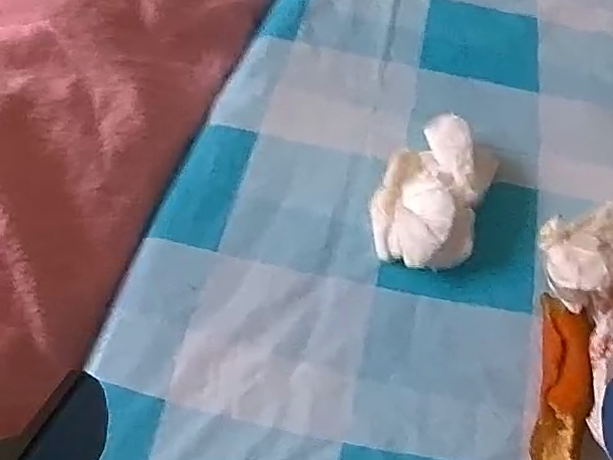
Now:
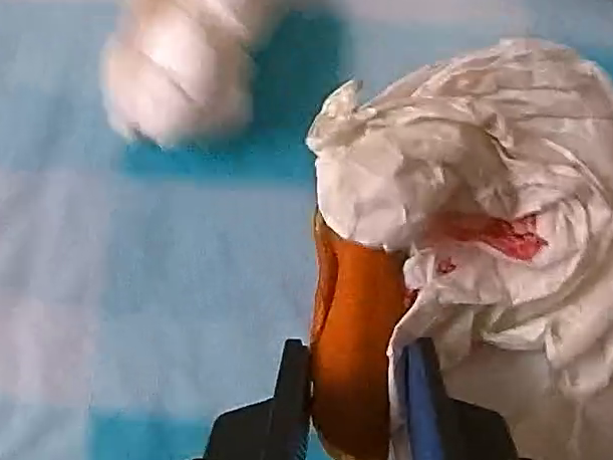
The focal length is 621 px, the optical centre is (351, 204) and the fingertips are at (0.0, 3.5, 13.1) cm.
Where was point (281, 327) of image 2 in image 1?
[486, 401]
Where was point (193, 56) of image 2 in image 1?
[440, 209]
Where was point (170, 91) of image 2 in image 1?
[424, 233]
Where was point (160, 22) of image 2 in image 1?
[414, 181]
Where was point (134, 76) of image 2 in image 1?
[396, 218]
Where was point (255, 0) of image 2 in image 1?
[476, 170]
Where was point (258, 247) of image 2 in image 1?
[472, 344]
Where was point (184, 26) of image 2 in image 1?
[433, 186]
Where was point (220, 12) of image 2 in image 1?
[454, 177]
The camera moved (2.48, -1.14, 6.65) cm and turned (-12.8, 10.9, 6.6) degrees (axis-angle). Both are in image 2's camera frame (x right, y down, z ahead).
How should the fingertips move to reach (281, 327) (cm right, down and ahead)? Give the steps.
In image 1: (486, 401)
Lens distortion: too large to triangulate
Estimated depth ≈ 13.4 cm
Right of the camera = (x - centre x) × depth / focal length = (281 - 351) × 13.4 / 621 = -1.5 cm
Down from the camera = (y - centre y) × depth / focal length = (327 - 204) × 13.4 / 621 = 2.7 cm
From the fingertips = (right, down, depth) - fingertips = (-1.5, 2.7, 13.4) - (0.0, 3.5, 13.1) = (-1.5, -0.8, 0.3) cm
Between the fingers? maybe
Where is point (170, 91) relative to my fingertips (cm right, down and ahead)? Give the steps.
In image 1: (424, 233)
Lens distortion: too large to triangulate
Estimated depth ≈ 13.7 cm
Right of the camera ≈ -4.2 cm
Down from the camera ≈ -2.6 cm
From the fingertips = (right, down, depth) - fingertips = (-4.2, -2.6, 13.7) - (0.0, 3.5, 13.1) = (-4.2, -6.1, 0.6) cm
Between the fingers? no
